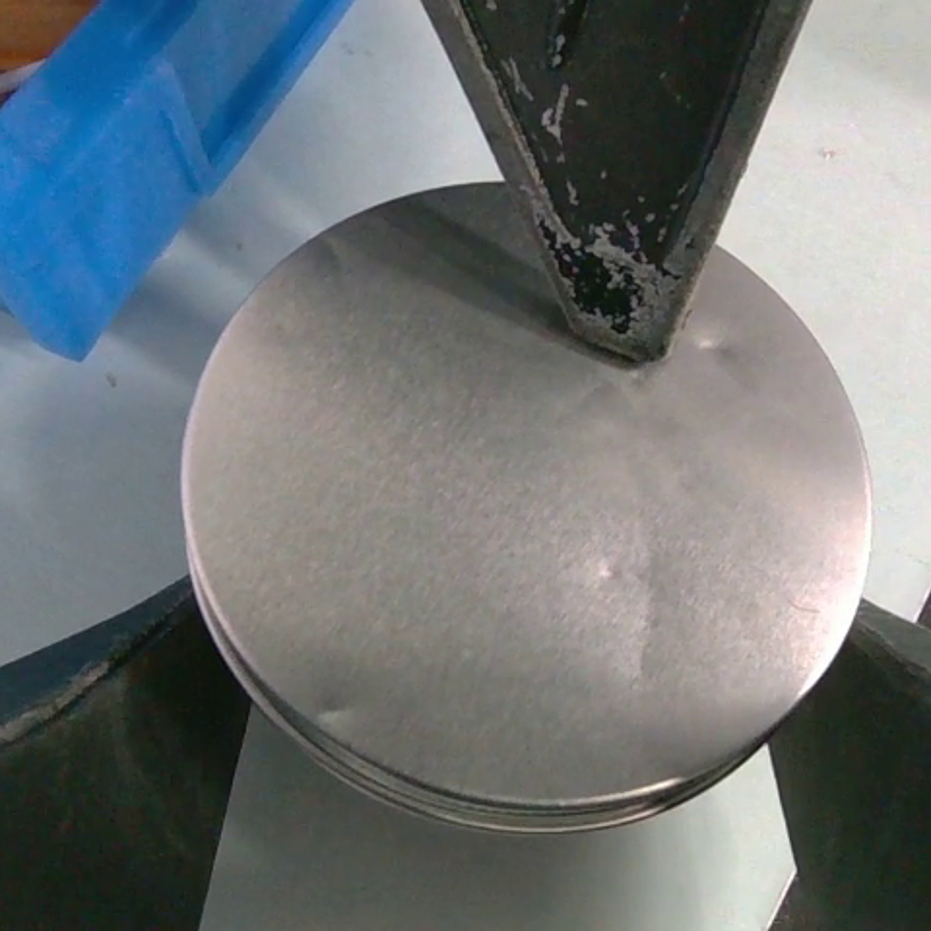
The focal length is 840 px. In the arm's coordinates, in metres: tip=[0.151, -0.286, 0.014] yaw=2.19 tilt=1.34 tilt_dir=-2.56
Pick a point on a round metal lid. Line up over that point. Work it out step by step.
Round metal lid: pixel (530, 538)
Going straight down, the gripper lands at: (508, 566)
Offset right in the picture ≈ -0.004 m
Offset up in the picture ≈ -0.017 m, ignoring height (the point only appears above the landing spot because of the viewpoint)
Picture right, in the arm's axes = (cos(yaw), sin(yaw)) = (cos(2.19), sin(2.19)) = (-0.580, 0.814)
Picture up, in the arm's axes = (-sin(yaw), cos(yaw)) = (-0.814, -0.580)
Move = offset right · picture right + offset up · picture up = -0.004 · (-0.580, 0.814) + (-0.017) · (-0.814, -0.580) = (0.016, 0.007) m
New position = tip + move = (0.151, -0.286) + (0.016, 0.007) = (0.167, -0.279) m
Length of the move = √(0.016² + 0.007²) = 0.017 m
Lined up before moving (within 0.02 m)? 0.017 < 0.02, so yes
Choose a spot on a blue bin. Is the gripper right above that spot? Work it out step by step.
Blue bin: pixel (22, 204)
Going straight down, the gripper lands at: (508, 566)
Offset right in the picture ≈ -0.075 m
Offset up in the picture ≈ 0.035 m
Picture right, in the arm's axes = (cos(yaw), sin(yaw)) = (cos(2.19), sin(2.19)) = (-0.580, 0.814)
Picture up, in the arm's axes = (-sin(yaw), cos(yaw)) = (-0.814, -0.580)
Move = offset right · picture right + offset up · picture up = -0.075 · (-0.580, 0.814) + 0.035 · (-0.814, -0.580) = (0.015, -0.081) m
New position = tip + move = (0.151, -0.286) + (0.015, -0.081) = (0.166, -0.367) m
Length of the move = √(0.015² + (-0.081)²) = 0.082 m
Lined up (within 0.02 m)? 0.082 ≥ 0.02, so no
